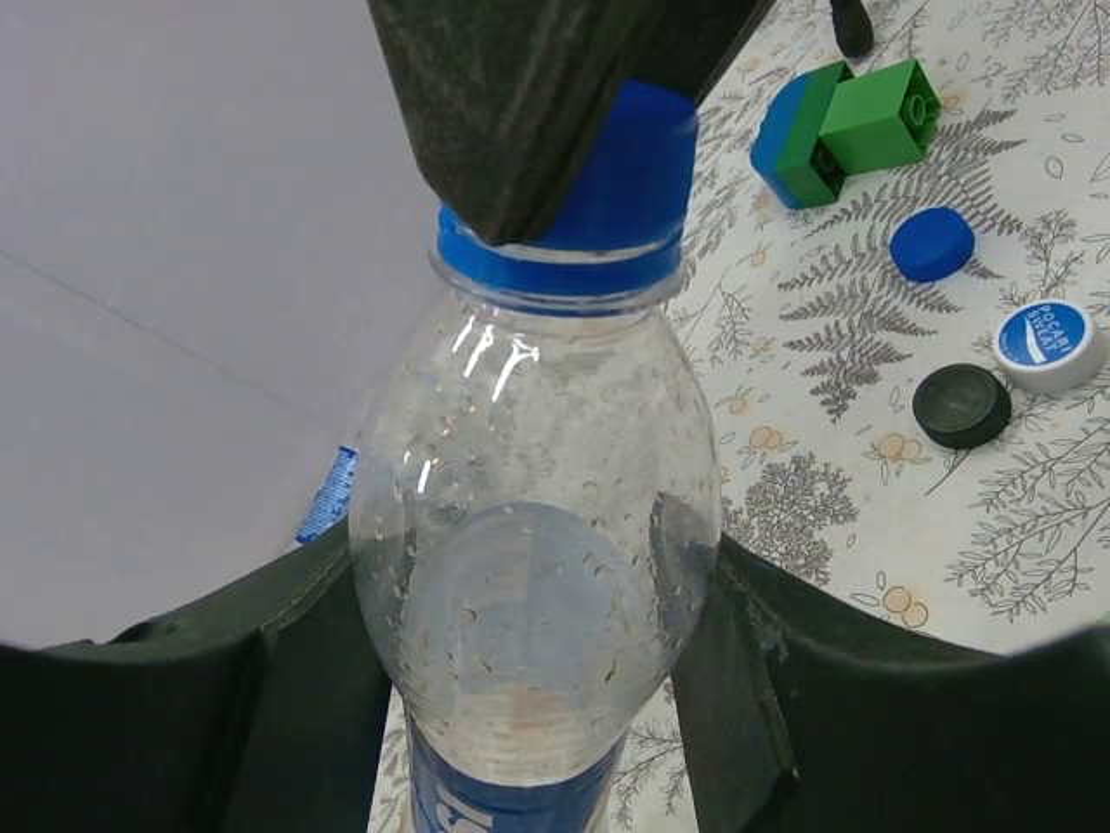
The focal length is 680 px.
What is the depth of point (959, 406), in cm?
24.3
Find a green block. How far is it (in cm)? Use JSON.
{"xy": [880, 120], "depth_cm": 30.3}
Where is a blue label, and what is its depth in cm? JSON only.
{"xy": [1046, 330], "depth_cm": 22.9}
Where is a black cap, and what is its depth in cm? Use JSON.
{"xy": [961, 406], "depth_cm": 24.3}
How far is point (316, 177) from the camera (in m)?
0.552
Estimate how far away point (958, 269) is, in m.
0.278
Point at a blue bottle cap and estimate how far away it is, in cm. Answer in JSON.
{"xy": [933, 242], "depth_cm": 27.9}
